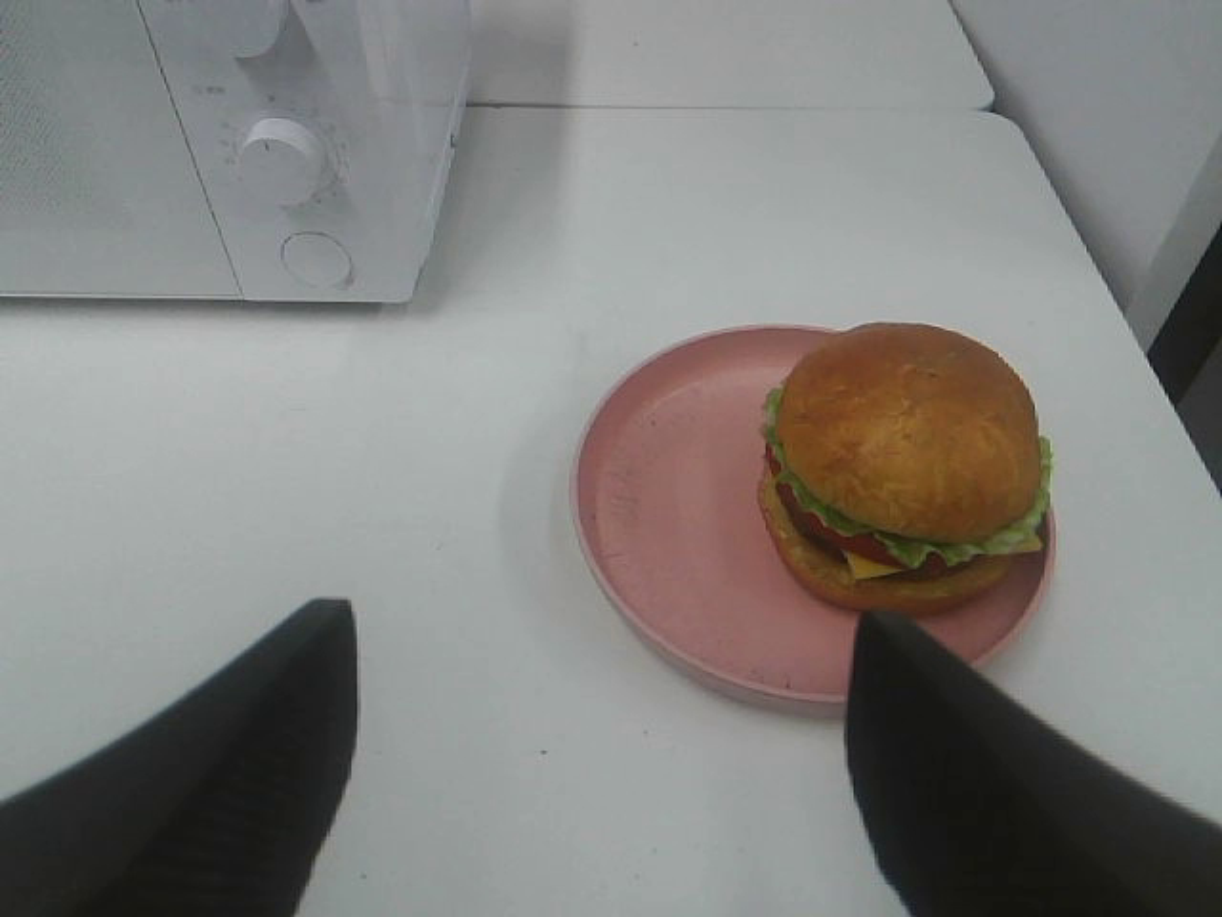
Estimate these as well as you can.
(1) Moving at the same steady speed straight from the camera, which could the gripper reach first, the bun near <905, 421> or the round button near <316, 258>?
Solution: the bun
(2) If a gripper meant to grasp the leftmost of the bun or the round button near <316, 258> in the image slipped onto the other one, which did it end up grasping?
Solution: the bun
(3) Sweeping upward from the bottom border of the picture, would the bun be reached before the round button near <316, 258>?
Solution: yes
(4) If you faced the camera, which of your ears, right or left, would be nearer to the bun?
Solution: left
(5) Viewed from the camera, which direction does the round button near <316, 258> move if it trades places with the burger: right or left?
Solution: right
(6) If the round button near <316, 258> rested centered on top of the bun, would it hide the bun from a camera looking straight down?
Solution: no
